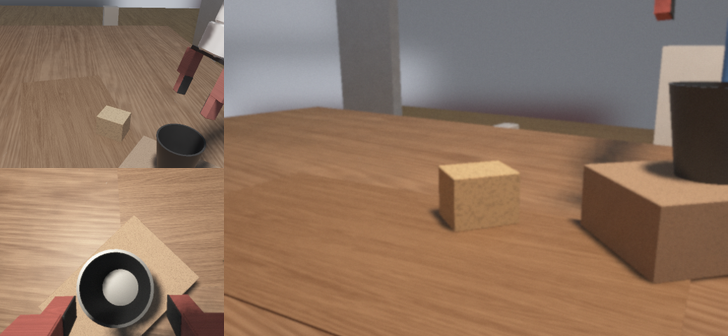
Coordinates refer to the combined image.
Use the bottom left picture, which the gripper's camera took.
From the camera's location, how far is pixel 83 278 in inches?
8.84

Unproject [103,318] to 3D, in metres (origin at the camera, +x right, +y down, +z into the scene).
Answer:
(-0.008, 0.069, 0.222)

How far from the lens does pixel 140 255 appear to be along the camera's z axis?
29.5cm

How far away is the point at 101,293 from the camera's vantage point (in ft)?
0.92

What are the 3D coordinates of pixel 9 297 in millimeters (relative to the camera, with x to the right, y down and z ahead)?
(-178, 79, 373)

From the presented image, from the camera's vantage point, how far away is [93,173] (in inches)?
15.47

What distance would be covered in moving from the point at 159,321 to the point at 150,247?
12.7 cm

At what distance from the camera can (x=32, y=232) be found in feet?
1.27

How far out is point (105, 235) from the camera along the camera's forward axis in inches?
14.63

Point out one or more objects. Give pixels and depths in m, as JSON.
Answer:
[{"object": "cup", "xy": [115, 288], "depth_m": 0.287}, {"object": "box", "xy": [165, 283], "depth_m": 0.285}]

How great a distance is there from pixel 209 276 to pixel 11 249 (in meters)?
0.34

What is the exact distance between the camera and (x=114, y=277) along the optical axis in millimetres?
290

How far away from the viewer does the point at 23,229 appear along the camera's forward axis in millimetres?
391
